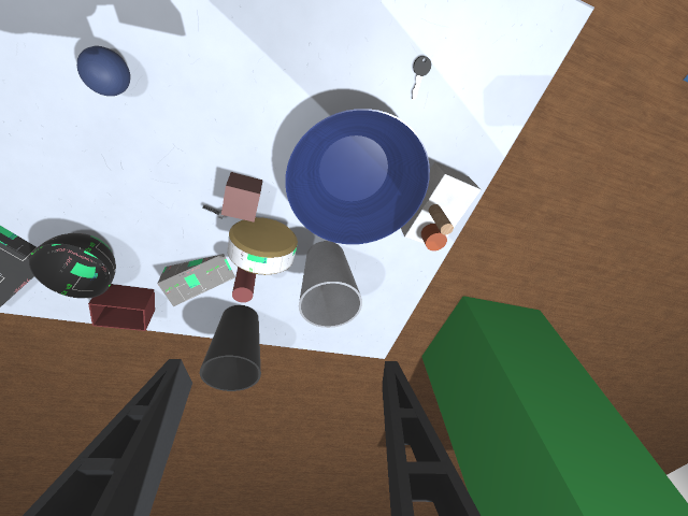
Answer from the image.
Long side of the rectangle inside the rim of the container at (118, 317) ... 6.6 cm
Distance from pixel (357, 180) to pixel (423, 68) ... 14.5 cm
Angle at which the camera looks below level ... 53 deg
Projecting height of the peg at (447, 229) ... 4.8 cm
